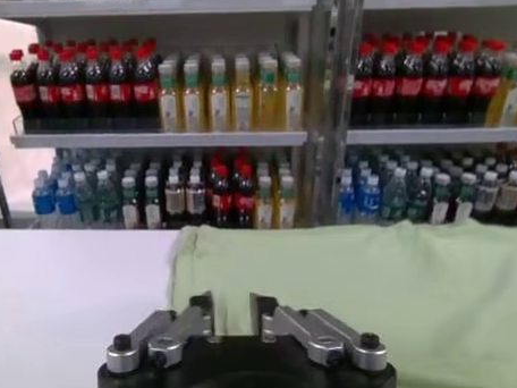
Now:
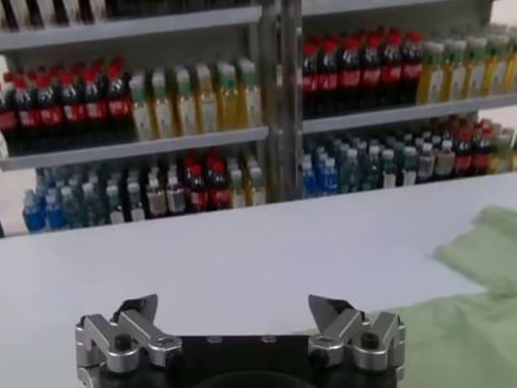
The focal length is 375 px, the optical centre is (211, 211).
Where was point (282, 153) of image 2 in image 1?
[320, 164]
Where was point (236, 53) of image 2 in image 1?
[282, 46]
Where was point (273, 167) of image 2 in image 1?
[308, 178]
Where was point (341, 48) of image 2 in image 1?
[403, 51]
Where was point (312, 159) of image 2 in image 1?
[353, 174]
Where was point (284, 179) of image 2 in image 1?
[318, 193]
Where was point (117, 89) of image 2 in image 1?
[145, 71]
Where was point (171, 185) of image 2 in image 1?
[193, 184]
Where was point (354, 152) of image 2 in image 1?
[402, 172]
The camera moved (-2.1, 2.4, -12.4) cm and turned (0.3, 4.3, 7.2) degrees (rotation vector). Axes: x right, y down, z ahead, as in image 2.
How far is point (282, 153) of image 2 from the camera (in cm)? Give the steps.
Match in image 1: (320, 164)
Lens distortion: small
With the camera's turn undone = (320, 164) rotated by (-0.3, -4.3, -7.2) degrees = (284, 156)
Disparity in y = 156 − 153 = 3 px, too small to triangulate
Estimated depth ≈ 118.1 cm
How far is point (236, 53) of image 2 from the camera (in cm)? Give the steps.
Match in image 1: (282, 46)
Lens distortion: small
With the camera's turn undone = (282, 46) rotated by (-0.3, -4.3, -7.2) degrees = (232, 44)
Disparity in y = 44 − 53 = -9 px, too small to triangulate
Estimated depth ≈ 143.5 cm
